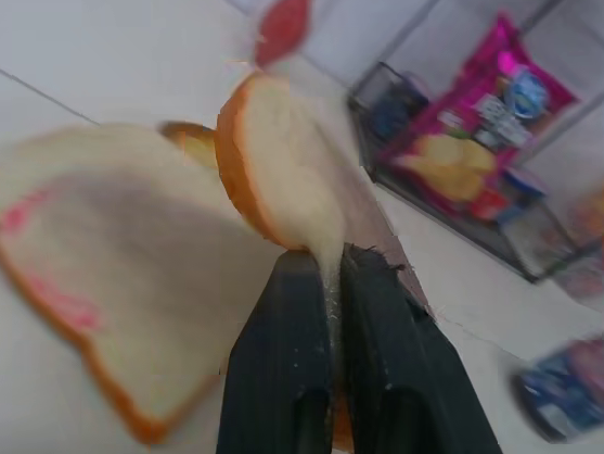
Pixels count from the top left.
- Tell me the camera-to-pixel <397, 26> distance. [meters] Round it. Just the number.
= 0.58
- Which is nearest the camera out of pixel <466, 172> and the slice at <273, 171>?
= slice at <273, 171>
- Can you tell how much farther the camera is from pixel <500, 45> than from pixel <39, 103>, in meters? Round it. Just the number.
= 0.19
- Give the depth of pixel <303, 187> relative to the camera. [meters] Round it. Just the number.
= 0.10
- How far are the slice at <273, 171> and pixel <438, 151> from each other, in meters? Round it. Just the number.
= 0.39
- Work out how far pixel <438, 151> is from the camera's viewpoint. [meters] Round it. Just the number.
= 0.46
